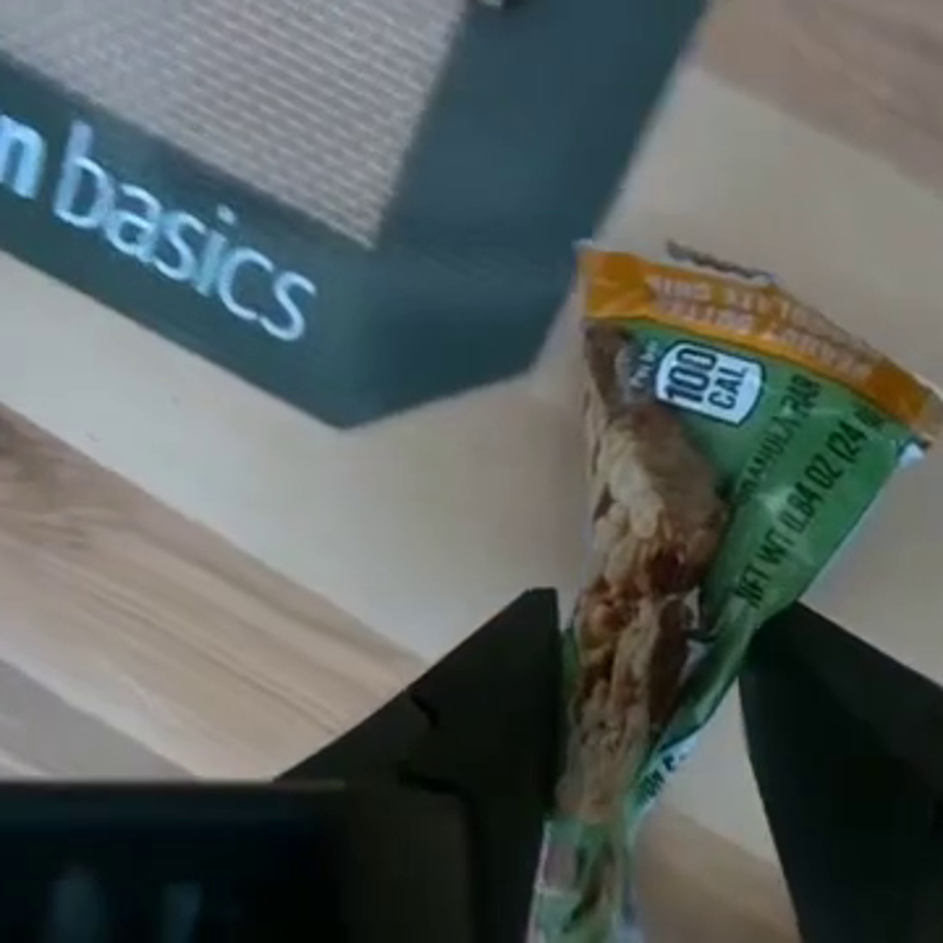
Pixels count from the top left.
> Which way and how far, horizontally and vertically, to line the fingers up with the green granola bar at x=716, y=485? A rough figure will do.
Right 5 mm, up 23 mm.
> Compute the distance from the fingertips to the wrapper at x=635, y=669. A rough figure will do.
18 mm.
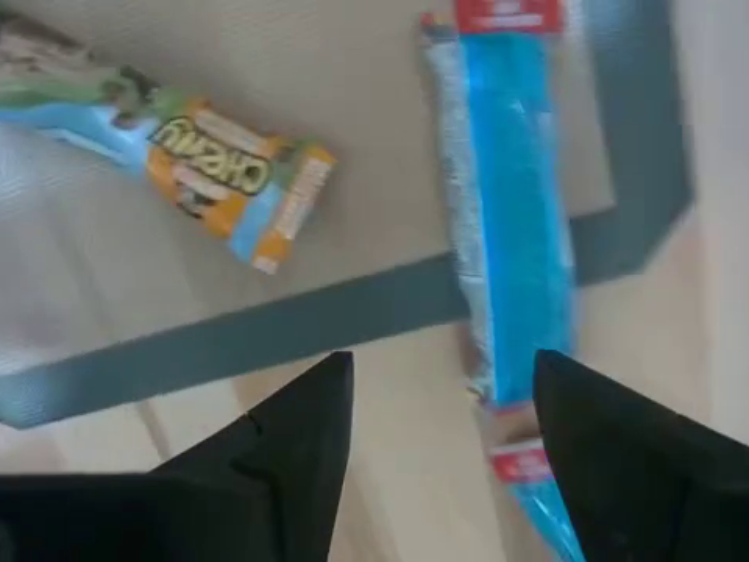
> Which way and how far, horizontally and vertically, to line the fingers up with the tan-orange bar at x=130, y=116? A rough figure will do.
Left 90 mm, up 49 mm.
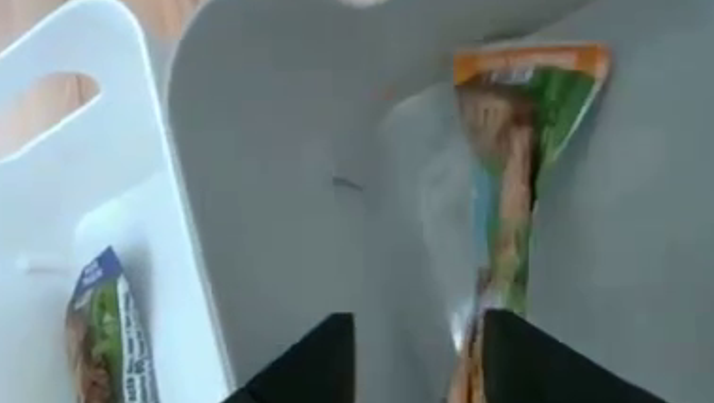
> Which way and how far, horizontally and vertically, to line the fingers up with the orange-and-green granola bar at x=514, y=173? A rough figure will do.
Right 30 mm, up 14 mm.
